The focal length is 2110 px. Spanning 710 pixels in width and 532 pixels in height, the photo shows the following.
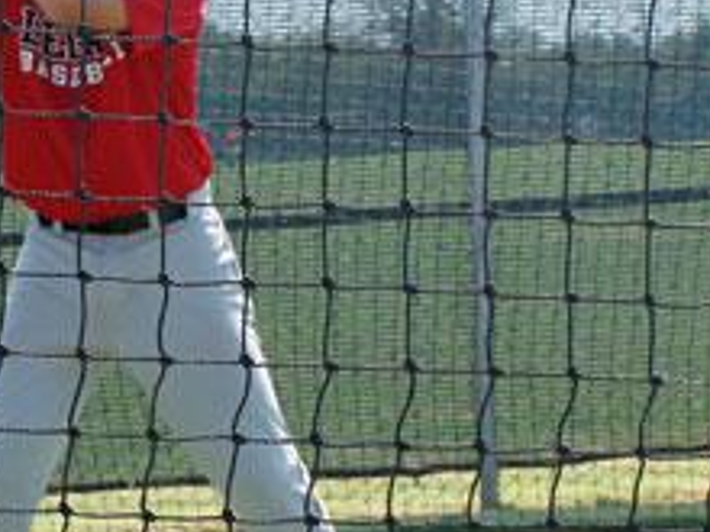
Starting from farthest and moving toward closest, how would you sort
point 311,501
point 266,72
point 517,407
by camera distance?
point 517,407 > point 266,72 > point 311,501

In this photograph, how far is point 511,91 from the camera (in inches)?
285

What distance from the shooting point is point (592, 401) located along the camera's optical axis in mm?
8267

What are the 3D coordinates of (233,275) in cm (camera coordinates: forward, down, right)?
(412, 2, -24)

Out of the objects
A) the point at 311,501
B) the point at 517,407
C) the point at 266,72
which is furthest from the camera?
the point at 517,407

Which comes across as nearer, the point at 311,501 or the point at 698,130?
the point at 311,501

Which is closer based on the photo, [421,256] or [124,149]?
[124,149]

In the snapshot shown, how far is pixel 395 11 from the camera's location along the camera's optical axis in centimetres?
671

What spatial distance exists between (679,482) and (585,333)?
1196mm

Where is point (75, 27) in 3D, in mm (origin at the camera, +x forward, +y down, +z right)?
(3543, -405, -471)

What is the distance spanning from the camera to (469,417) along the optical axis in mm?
7640

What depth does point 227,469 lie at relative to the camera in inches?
159

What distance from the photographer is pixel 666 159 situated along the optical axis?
782 centimetres

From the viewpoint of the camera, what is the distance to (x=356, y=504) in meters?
6.93

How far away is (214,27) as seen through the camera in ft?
23.1

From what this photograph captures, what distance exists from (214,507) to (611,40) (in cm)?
205

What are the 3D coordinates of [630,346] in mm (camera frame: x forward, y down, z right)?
(8138, 307, 1038)

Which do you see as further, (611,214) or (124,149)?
(611,214)

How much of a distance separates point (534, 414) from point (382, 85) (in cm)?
171

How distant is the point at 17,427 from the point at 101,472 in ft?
11.4

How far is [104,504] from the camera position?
699 centimetres

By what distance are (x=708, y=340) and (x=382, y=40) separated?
259cm

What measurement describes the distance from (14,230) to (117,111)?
11.1ft
